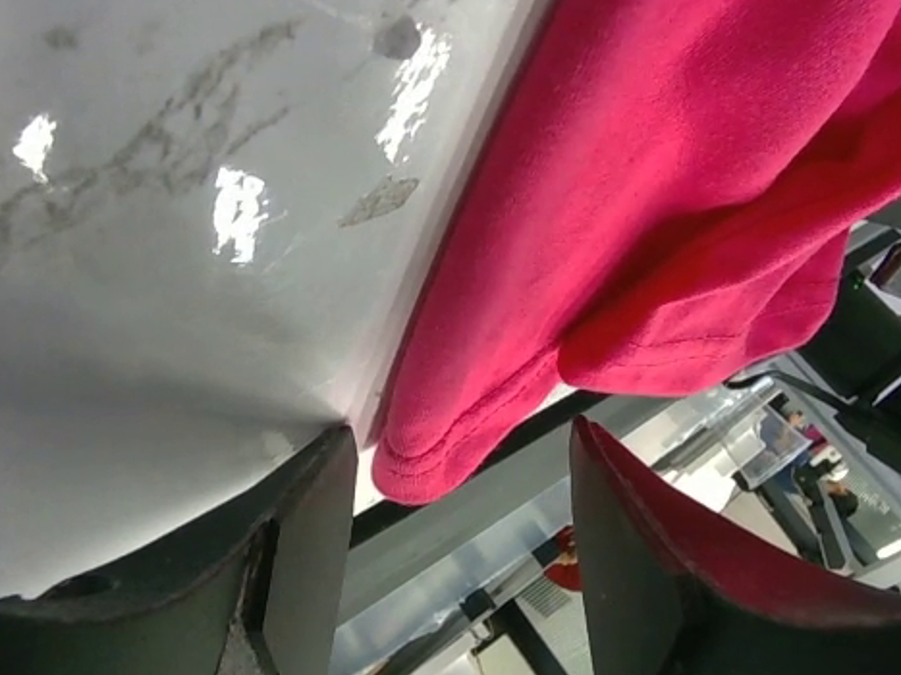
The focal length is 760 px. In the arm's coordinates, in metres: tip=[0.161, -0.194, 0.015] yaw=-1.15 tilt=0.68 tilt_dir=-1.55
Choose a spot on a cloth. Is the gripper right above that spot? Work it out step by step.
Cloth: at (766, 54)
Where the gripper would land: (445, 425)
Gap right in the picture ≈ 0.051 m
Gap up in the picture ≈ 0.069 m
Picture right, in the arm's axes = (cos(yaw), sin(yaw)) = (cos(-1.15), sin(-1.15)) = (0.408, -0.913)
Picture up, in the arm's axes = (-sin(yaw), cos(yaw)) = (0.913, 0.408)
Move = gap right × picture right + gap up × picture up = 0.051 × (0.408, -0.913) + 0.069 × (0.913, 0.408) = (0.084, -0.018) m
Goal = tip + move = (0.161, -0.194) + (0.084, -0.018) = (0.245, -0.212) m
Length of the move = √(0.084² + (-0.018)²) = 0.086 m
Lined up (within 0.02 m)? 0.086 ≥ 0.02, so no
